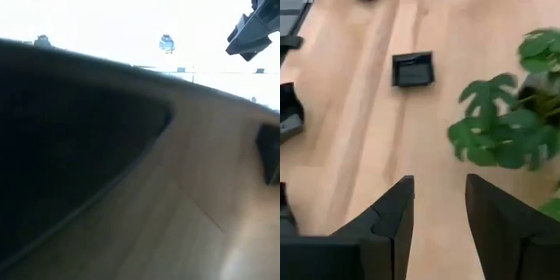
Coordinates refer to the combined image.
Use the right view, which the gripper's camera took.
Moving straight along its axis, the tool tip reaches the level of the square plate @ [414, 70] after 29.6 centimetres.
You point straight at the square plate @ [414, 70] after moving 1.0 centimetres to the left and 2.3 centimetres up.
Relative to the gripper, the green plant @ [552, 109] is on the right.
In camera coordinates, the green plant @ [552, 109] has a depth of 23.7 centimetres.
